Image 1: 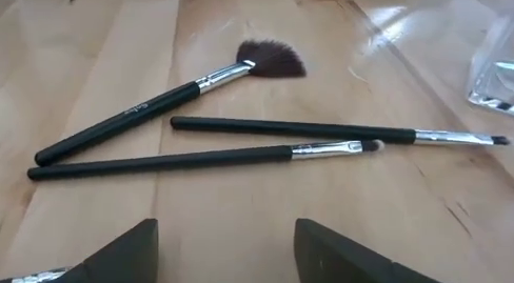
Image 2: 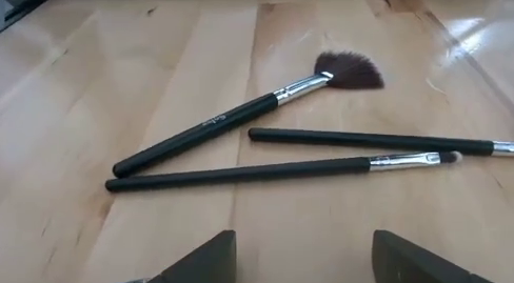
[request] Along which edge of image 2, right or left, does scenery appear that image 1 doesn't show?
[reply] left
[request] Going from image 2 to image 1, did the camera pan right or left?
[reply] right
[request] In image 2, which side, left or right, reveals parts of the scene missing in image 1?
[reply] left
